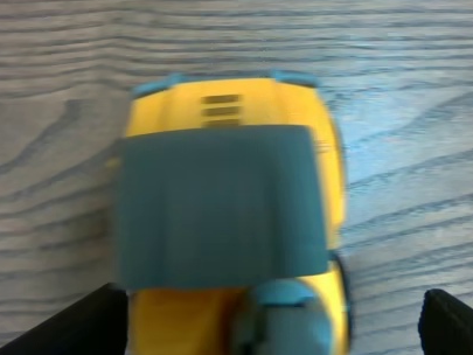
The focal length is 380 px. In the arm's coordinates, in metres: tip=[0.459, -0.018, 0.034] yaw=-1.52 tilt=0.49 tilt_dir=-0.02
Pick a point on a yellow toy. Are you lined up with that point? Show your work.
Yellow toy: at (232, 197)
Spot straight below the gripper: (273, 302)
Offset right in the picture: about -0.009 m
Offset up in the picture: about 0.027 m
Picture right, in the arm's axes = (cos(yaw), sin(yaw)) = (cos(-1.52), sin(-1.52)) = (0.051, -0.999)
Picture up, in the arm's axes = (-sin(yaw), cos(yaw)) = (0.999, 0.051)
Move = offset right * picture right + offset up * picture up = -0.009 * (0.051, -0.999) + 0.027 * (0.999, 0.051) = (0.027, 0.010) m
Goal = tip + move = (0.459, -0.018) + (0.027, 0.010) = (0.486, -0.008) m
Length of the move = sqrt(0.027^2 + 0.010^2) = 0.029 m
Lined up (within 0.02 m)? 0.029 >= 0.02, so no
